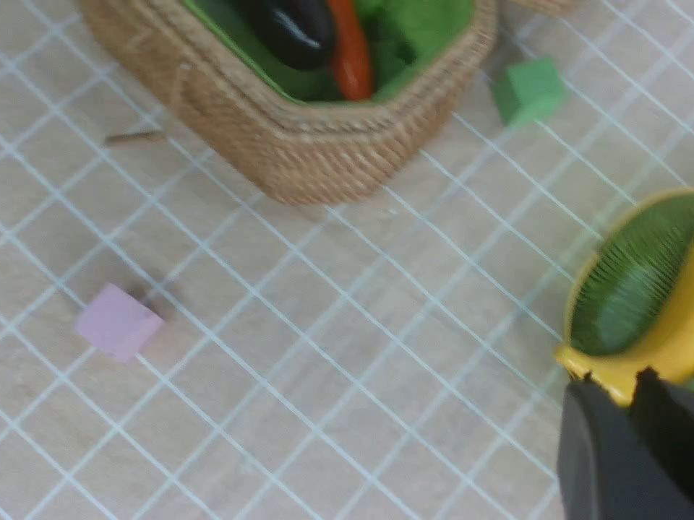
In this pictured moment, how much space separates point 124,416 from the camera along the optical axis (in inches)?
16.52

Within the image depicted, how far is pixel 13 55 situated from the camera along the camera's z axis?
0.48 meters

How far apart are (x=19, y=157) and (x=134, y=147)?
0.252ft

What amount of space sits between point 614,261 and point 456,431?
157 millimetres

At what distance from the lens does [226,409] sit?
16.75 inches

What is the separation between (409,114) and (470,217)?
0.468ft

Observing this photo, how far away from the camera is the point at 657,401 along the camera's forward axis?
103 mm

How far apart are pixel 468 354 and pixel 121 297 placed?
0.750 feet

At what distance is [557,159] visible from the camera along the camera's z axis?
49.0cm

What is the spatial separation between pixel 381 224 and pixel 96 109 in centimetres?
21.8

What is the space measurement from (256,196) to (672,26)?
14.23 inches

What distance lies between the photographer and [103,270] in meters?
0.44

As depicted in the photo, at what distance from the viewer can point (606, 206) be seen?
0.48 m

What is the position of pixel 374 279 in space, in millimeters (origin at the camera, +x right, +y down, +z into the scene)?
(19, 14, 455)

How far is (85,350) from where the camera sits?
0.43 m

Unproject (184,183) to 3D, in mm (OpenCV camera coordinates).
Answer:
(-113, -54, 463)

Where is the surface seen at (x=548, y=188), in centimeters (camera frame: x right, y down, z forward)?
(14.9, -5.3, 48.3)

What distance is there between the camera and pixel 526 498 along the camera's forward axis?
1.395 ft
